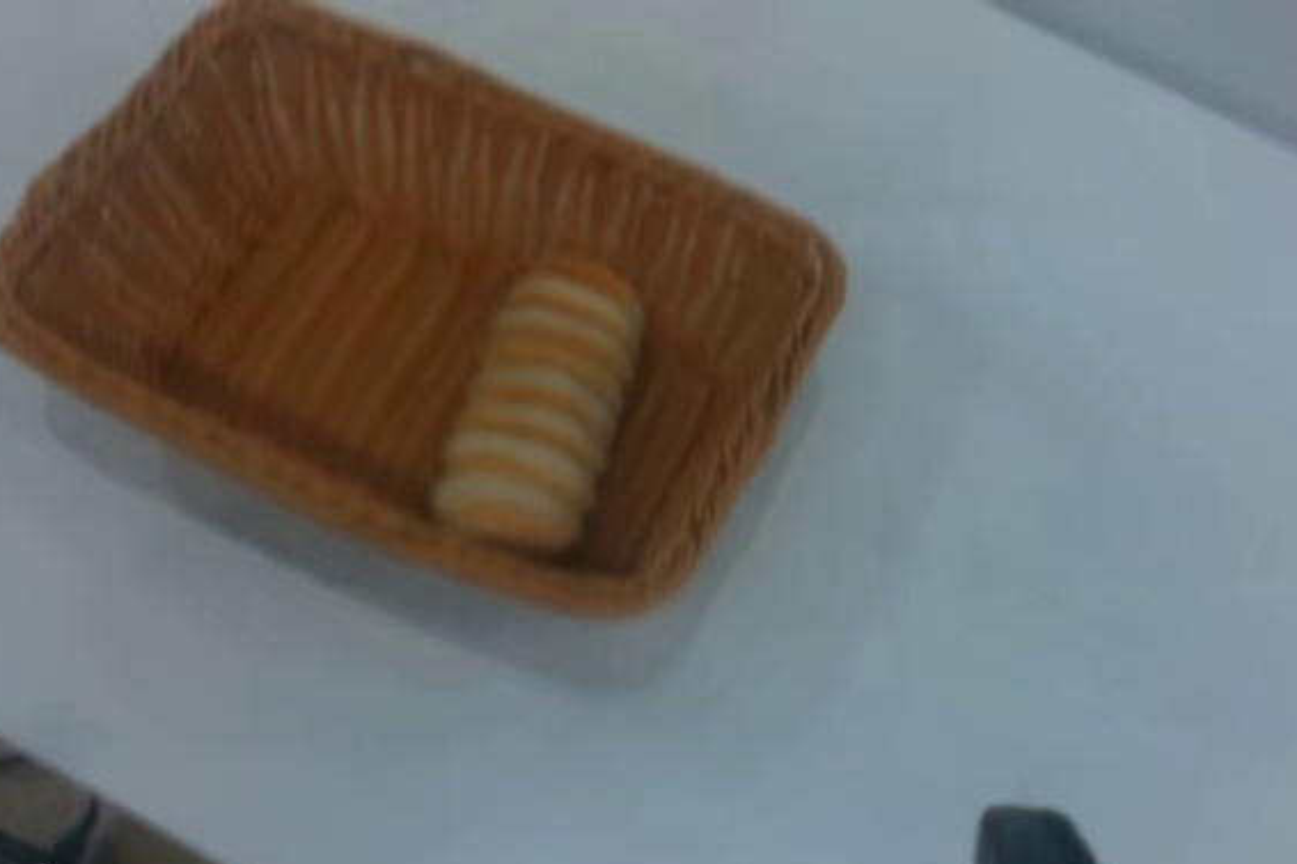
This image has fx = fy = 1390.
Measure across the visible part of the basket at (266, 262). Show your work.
True size ≈ 29.9 cm
Edges: (88, 137), (757, 465)
Apparent size = √((757 − 88)² + (465 − 137)²) = 745 px
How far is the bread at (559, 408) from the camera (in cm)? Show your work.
True size ≈ 5.9 cm
Edges: (474, 381), (616, 426)
Apparent size = √((616 − 474)² + (426 − 381)²) = 149 px
Distance = focal length × true size / apparent size = 1390 × 5.9 / 149 = 55.0 cm
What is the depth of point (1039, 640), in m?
0.602
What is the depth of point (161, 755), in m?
0.548
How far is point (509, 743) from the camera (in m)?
0.563
